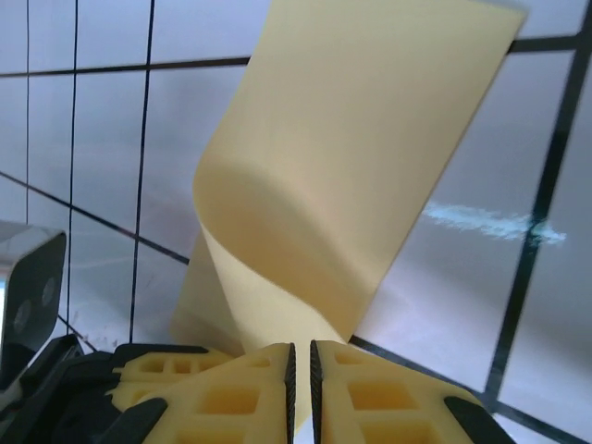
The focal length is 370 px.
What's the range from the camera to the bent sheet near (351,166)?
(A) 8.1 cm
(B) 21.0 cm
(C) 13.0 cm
(C) 13.0 cm
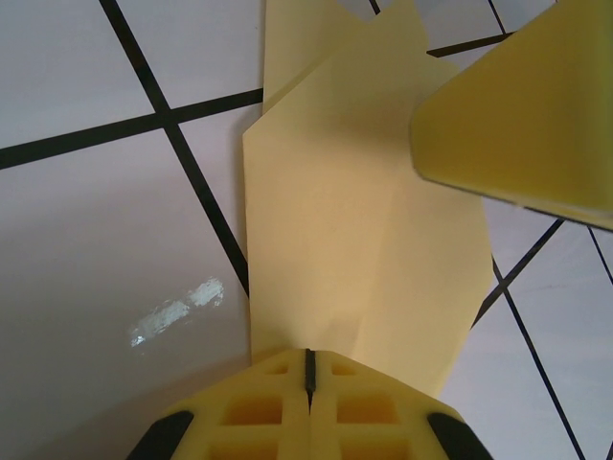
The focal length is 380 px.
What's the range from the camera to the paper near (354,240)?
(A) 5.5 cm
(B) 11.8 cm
(B) 11.8 cm
